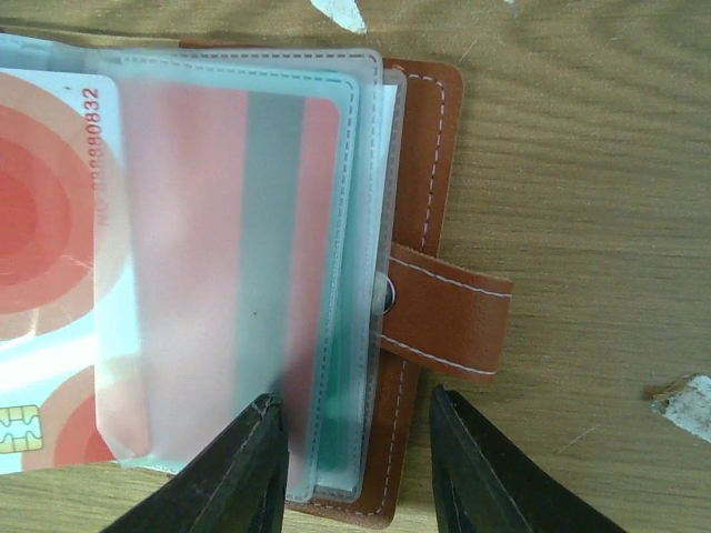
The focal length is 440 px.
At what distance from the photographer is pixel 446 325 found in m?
0.085

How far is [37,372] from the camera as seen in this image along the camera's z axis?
97mm

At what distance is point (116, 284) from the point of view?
91mm

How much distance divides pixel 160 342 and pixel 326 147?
0.054 metres

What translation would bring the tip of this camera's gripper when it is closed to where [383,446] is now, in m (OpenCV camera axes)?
(0.005, 0.007, 0.000)

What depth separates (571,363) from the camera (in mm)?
93

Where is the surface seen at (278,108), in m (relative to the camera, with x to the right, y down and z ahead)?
(-0.014, -0.029, 0.079)

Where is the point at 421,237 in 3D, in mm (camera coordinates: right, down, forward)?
(13, -6, 88)

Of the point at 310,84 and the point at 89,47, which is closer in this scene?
the point at 310,84

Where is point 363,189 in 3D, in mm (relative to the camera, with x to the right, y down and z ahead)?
(1, -15, 81)

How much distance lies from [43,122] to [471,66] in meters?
0.087

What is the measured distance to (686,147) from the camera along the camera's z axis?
0.084 meters

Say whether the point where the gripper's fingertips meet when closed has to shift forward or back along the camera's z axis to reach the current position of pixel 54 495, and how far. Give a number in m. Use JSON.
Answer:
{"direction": "forward", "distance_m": 0.022}

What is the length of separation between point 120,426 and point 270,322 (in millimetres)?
44

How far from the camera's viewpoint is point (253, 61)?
7.9 centimetres

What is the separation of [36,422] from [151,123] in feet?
0.239

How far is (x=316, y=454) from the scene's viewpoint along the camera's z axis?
0.301 ft

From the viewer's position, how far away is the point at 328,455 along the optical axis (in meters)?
0.092

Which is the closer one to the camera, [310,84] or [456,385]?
[310,84]

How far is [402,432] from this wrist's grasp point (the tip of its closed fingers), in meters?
0.010

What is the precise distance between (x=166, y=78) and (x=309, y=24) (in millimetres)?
31

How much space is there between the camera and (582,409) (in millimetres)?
95

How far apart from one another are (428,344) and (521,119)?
0.049 m

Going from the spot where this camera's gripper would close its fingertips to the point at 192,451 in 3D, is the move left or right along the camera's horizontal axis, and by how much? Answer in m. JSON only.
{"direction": "left", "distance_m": 0.037}
